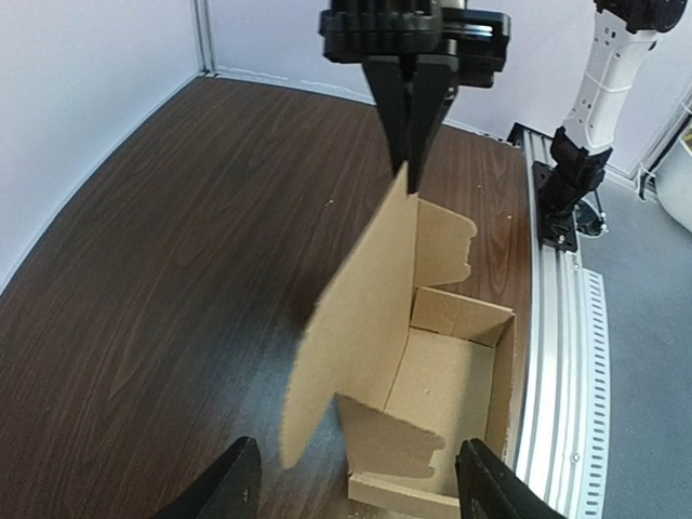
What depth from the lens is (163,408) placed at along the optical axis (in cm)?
29.8

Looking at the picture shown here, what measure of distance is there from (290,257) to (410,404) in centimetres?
21.1

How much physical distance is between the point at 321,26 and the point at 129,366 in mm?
343

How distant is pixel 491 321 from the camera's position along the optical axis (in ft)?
1.07

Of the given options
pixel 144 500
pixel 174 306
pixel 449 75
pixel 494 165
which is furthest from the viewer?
pixel 494 165

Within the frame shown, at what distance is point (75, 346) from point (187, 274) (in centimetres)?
15.6

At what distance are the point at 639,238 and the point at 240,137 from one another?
28.59 inches

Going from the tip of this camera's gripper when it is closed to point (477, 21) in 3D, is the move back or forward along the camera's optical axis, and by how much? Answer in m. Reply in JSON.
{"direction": "forward", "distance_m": 0.060}

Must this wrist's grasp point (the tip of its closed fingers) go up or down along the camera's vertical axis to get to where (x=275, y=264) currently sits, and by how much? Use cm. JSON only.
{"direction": "up", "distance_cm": 6.0}

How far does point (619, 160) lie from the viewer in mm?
612

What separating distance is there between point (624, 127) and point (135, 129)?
93.3cm

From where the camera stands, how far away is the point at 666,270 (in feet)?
1.66

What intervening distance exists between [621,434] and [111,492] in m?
0.56

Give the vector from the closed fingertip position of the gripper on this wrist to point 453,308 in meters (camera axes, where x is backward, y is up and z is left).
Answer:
(-0.231, 0.018, -0.089)

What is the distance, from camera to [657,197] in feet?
1.97

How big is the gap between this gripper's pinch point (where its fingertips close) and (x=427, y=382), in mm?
243

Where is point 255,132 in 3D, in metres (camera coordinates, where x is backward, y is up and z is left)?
(-0.540, 0.221, 0.159)

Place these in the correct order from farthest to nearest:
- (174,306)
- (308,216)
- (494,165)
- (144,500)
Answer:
(494,165) > (308,216) > (174,306) > (144,500)

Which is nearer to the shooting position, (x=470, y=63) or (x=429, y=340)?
(x=470, y=63)

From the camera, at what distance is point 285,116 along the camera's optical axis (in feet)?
1.88

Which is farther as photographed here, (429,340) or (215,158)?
(215,158)

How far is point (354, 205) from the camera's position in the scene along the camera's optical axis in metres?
0.47

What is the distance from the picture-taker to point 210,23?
61.8 centimetres

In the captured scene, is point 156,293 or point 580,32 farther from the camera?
point 580,32

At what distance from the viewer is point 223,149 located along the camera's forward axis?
0.51 m

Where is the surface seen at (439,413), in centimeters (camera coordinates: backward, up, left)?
(-30.5, -12.8, -7.6)

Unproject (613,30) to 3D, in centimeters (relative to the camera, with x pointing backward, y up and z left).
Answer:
(-27.6, 27.0, -29.1)
